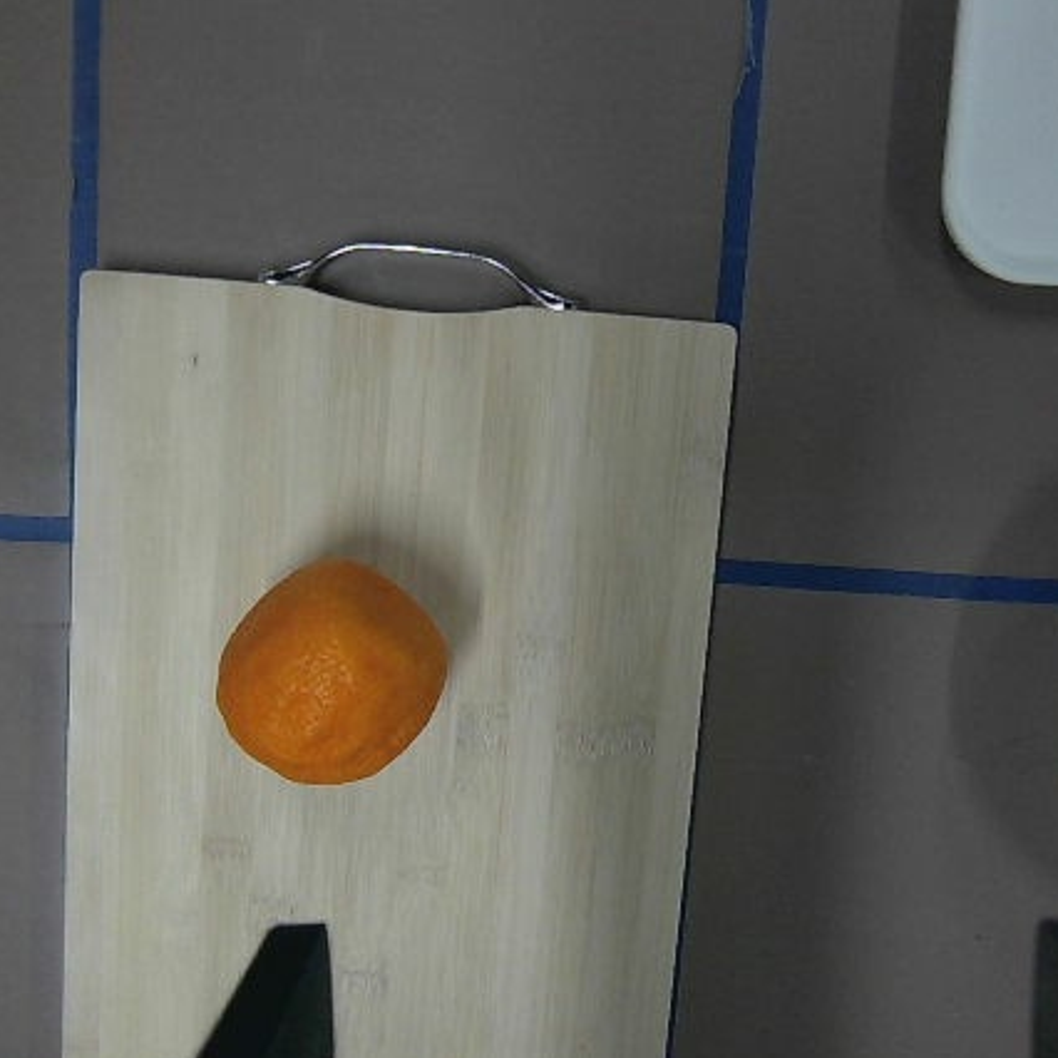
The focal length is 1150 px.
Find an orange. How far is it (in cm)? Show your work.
Position in the image: (336, 661)
Opposite edges: (271, 766), (393, 582)
Apparent size = √((393 − 271)² + (766 − 582)²) = 221 px
Real size ≈ 7.6 cm
Distance from the camera = focal length × real size ÷ apparent size = 1150 × 7.6 ÷ 221 = 39.5 cm
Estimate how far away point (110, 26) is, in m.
0.421
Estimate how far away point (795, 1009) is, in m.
0.480
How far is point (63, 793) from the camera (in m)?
0.462
